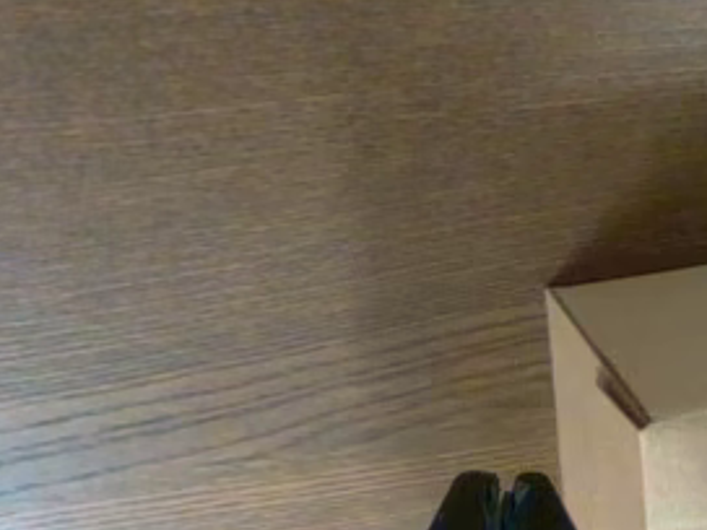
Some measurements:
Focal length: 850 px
Point (336,398): less than 70 centimeters from camera? (yes/no)
yes

which one is more distant point (601,375) or point (695,162)
point (695,162)

how far point (162,378) from point (601,375)
approx. 14.3 centimeters

Could you check if point (479,203) is closer to the camera than 57 centimeters? (yes/no)
yes

hey which is further back, point (671,427) or point (58,463)
point (58,463)

